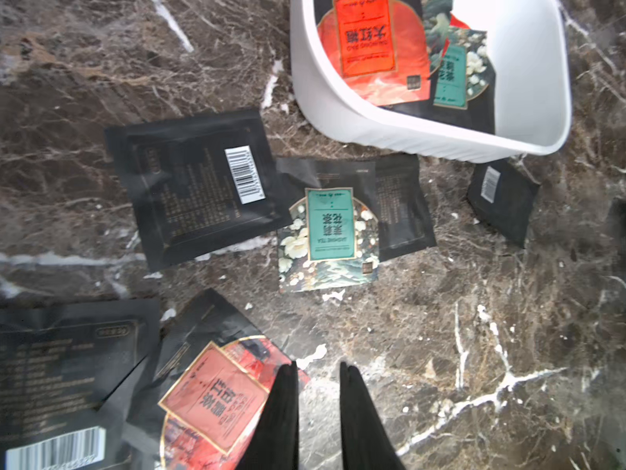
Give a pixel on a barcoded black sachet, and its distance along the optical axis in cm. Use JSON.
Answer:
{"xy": [197, 187], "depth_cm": 16.4}

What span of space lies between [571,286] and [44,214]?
1.590 feet

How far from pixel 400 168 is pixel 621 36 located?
55.4cm

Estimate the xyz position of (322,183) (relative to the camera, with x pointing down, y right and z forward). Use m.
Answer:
(-0.035, 0.008, 0.193)

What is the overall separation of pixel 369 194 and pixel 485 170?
0.150m

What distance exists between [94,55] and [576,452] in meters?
0.543

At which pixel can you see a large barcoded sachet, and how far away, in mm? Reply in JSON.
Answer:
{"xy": [50, 387], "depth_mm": 135}

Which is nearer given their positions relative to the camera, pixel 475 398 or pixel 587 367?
pixel 475 398

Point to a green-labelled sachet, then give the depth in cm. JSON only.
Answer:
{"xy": [329, 227], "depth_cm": 19.1}

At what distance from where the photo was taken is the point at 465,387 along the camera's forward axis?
0.765 ft

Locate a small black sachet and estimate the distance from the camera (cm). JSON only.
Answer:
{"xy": [497, 199], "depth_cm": 26.2}

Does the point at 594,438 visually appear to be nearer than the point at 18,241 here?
No

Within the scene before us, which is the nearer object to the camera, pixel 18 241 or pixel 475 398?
pixel 18 241

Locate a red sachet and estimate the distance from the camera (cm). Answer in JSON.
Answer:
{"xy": [218, 402], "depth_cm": 16.0}

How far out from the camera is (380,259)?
209 mm

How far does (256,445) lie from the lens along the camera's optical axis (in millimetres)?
58

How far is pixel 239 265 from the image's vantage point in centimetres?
17.4

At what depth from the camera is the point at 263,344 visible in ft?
0.569

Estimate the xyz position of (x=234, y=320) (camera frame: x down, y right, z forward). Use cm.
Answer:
(4.9, -4.8, 16.8)

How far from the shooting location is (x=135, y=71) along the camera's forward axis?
161 mm

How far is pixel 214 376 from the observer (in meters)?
0.160

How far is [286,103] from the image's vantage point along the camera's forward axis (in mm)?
194
